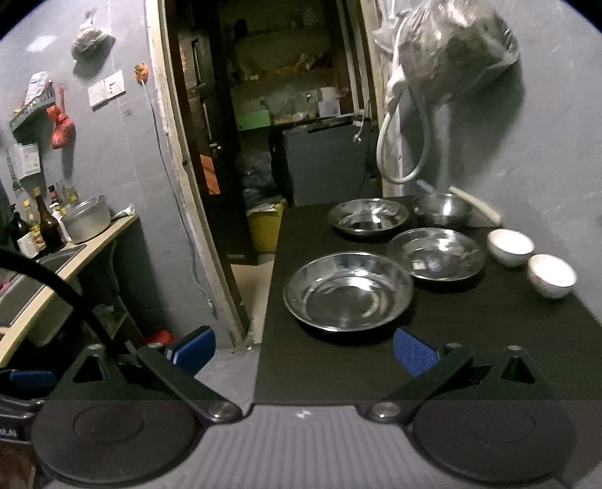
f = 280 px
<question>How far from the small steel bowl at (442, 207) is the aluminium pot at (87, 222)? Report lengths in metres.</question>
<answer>Approximately 1.037 m.</answer>
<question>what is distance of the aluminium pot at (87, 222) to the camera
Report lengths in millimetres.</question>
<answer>Approximately 724 mm.</answer>
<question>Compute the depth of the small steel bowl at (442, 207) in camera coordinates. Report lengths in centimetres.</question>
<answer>Approximately 51.5 cm.</answer>
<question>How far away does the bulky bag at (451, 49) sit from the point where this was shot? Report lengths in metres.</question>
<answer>Approximately 0.321 m.</answer>
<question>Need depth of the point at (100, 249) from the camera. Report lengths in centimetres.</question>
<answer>Approximately 71.2 cm.</answer>
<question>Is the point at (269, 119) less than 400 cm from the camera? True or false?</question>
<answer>True.</answer>
